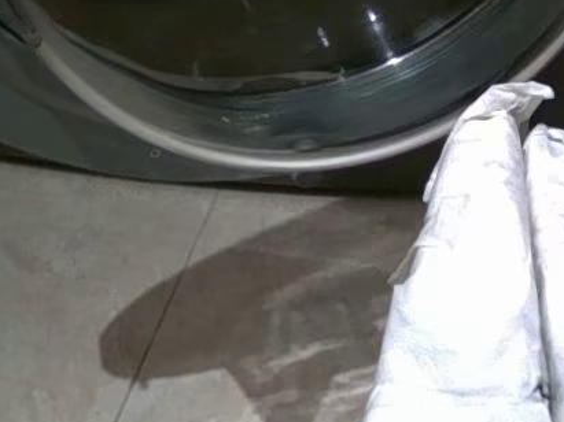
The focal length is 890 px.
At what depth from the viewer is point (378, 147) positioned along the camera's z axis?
1.684 ft

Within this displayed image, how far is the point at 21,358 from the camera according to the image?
1.001 meters

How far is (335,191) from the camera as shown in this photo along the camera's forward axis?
106.1 cm

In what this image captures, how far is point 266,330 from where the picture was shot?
96.8 cm

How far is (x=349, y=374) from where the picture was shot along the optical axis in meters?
0.917

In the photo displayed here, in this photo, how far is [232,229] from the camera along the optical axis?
1.060 metres

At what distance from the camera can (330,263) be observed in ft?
3.297

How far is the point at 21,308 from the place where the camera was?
1038 millimetres

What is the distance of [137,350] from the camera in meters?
0.980
